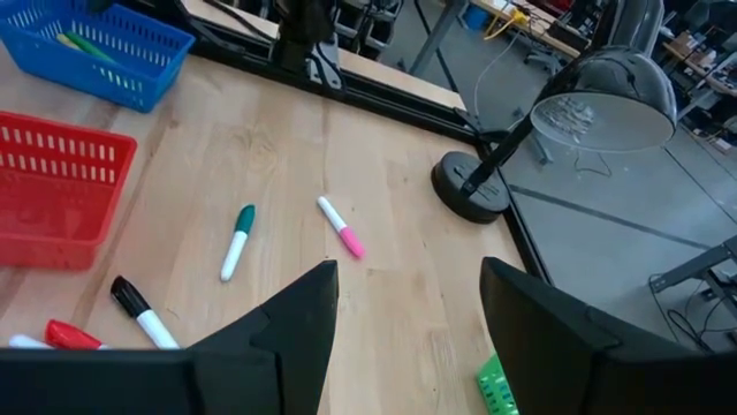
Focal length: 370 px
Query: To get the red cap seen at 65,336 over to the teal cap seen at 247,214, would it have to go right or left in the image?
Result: right
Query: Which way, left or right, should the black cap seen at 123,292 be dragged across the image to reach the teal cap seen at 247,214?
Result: right
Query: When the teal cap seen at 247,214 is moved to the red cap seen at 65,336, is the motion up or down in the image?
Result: down
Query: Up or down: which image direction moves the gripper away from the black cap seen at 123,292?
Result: up
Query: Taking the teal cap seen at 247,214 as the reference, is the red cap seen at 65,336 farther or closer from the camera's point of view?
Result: closer
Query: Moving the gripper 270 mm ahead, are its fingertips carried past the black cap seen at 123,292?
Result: Yes.
